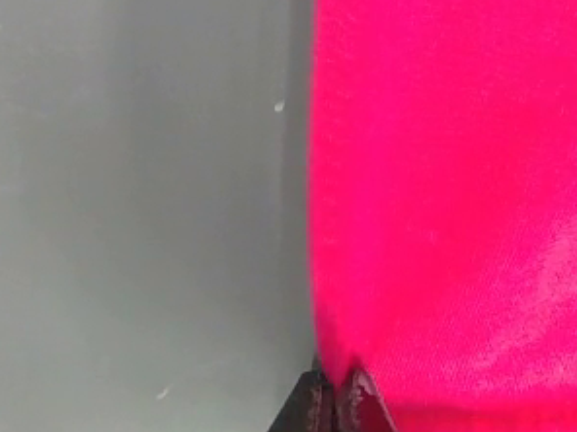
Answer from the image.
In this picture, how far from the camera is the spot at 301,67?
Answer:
12.7 cm.
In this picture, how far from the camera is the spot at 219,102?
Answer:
12.9 cm.
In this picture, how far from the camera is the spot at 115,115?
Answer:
12.9 cm.
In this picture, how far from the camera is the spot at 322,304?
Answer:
13.9 cm.
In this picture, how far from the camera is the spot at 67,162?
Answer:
13.1 cm.
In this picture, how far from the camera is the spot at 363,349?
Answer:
14.0 cm.
